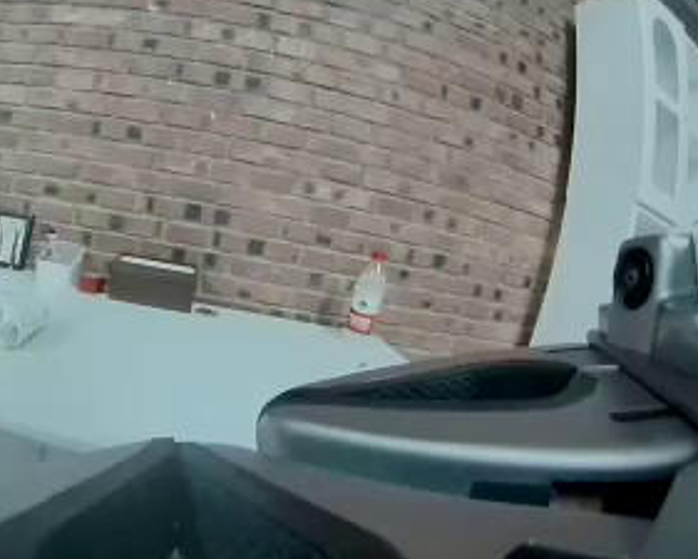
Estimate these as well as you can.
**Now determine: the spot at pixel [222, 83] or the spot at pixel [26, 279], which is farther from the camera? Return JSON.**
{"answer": "spot at pixel [222, 83]"}

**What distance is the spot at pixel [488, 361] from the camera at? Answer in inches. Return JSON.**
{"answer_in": 5.5}

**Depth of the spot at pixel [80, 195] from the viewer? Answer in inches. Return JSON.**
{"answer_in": 29.2}

